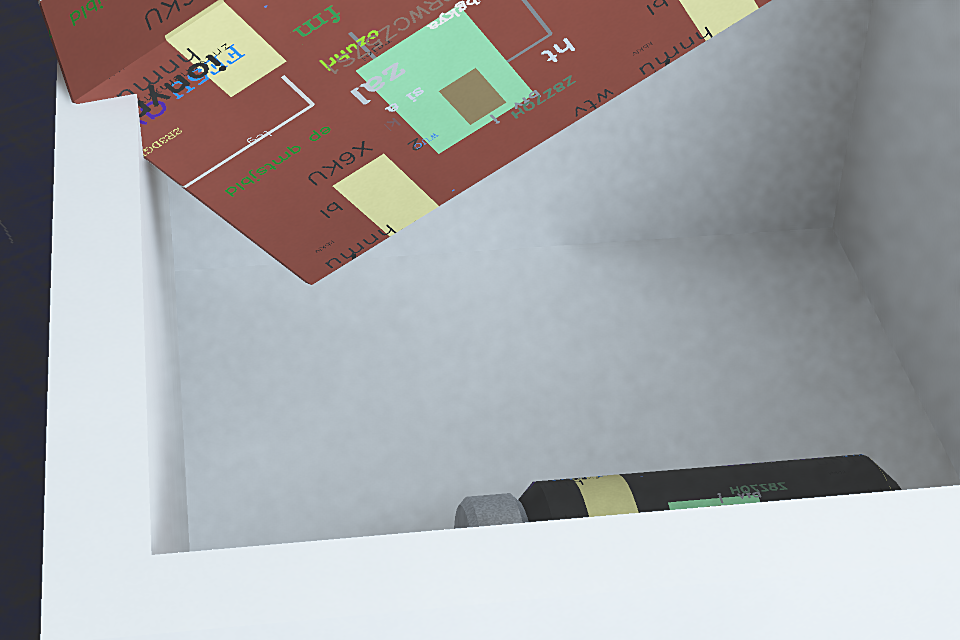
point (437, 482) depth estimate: 23 inches.
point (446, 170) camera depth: 15 inches.
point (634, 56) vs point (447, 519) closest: Point (634, 56).
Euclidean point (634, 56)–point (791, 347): 11 inches.
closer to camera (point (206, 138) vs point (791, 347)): Point (206, 138).
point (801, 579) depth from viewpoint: 10 inches.
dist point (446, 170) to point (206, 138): 2 inches.
